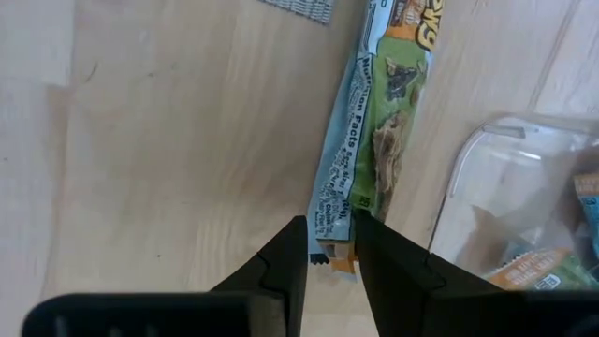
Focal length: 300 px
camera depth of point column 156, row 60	10.0 centimeters
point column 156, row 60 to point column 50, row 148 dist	4.6 centimeters
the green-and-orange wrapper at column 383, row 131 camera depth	10.5 centimeters
